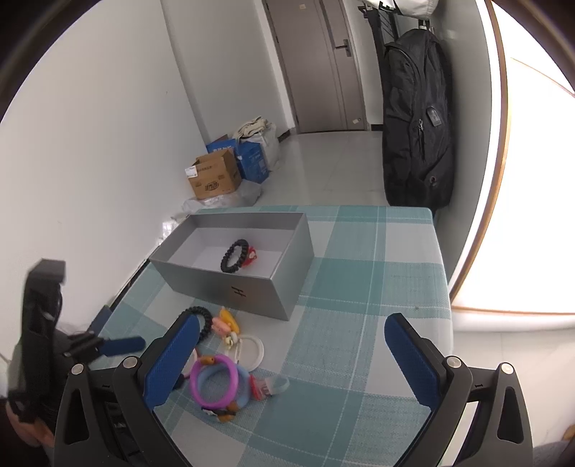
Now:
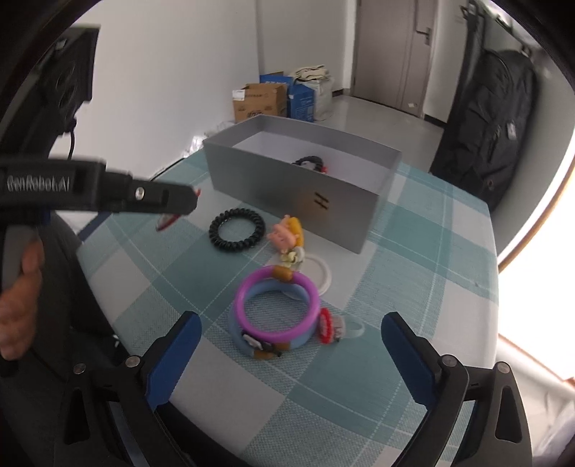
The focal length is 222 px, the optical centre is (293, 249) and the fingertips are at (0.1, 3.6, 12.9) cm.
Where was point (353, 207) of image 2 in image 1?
[260, 292]
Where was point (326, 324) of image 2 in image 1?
[253, 387]
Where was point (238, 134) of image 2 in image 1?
[178, 238]
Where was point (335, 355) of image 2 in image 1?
[276, 409]
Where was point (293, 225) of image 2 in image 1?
[224, 316]
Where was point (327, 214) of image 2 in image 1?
[248, 299]
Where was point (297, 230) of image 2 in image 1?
[228, 319]
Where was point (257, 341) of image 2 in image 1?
[210, 411]
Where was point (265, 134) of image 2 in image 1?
[201, 230]
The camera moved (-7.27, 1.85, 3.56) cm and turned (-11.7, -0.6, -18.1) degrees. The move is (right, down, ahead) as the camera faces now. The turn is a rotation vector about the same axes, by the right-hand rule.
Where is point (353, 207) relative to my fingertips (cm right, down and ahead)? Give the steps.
In image 1: (260, 292)
Lens distortion: small
With the camera's turn undone = (260, 292) rotated by (11.7, 0.6, 18.1) degrees = (258, 235)
Parallax in x = 258 - 353 = -95 px
Pixels from centre = 258 - 293 = -35 px
Depth = (focal length * move right - pixels from centre * move ahead) / parallax = (222 * (-7.27) - (-35) * 3.56) / (-95) = (-1613.94 - (-124.6)) / (-95) = -1489.34 / (-95) = 15.7 cm
Right of the camera ~ 4.4 cm
Down from the camera ~ -3.1 cm
Offset = (right, down, depth) - fingertips = (4.4, -3.1, 15.7) - (0.1, 3.6, 12.9) = (4.3, -6.7, 2.8) cm
Between the fingers? no
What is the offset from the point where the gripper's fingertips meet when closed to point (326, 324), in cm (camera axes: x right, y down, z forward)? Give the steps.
In image 1: (253, 387)
Lens distortion: too large to triangulate
Estimated depth ~ 12.8 cm
Right of the camera ~ 2.0 cm
Down from the camera ~ 4.6 cm
Offset = (right, down, depth) - fingertips = (2.0, 4.6, 12.8) - (0.1, 3.6, 12.9) = (1.9, 1.0, -0.1) cm
Between the fingers? yes
